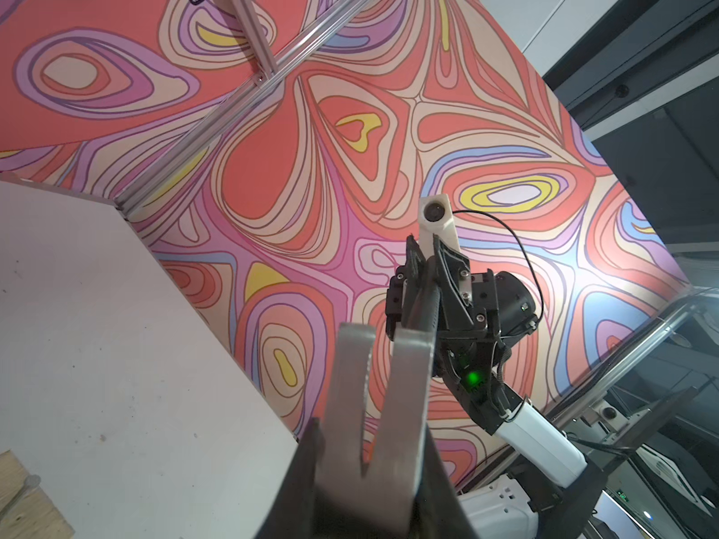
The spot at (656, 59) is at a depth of 203.1 cm.
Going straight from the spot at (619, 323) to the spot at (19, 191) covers 120.5 cm.
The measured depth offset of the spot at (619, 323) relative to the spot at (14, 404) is 44.8 cm.
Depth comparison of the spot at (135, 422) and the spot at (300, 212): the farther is the spot at (300, 212).
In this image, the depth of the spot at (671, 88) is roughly 156.6 cm.
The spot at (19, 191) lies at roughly 45.6 cm from the camera.
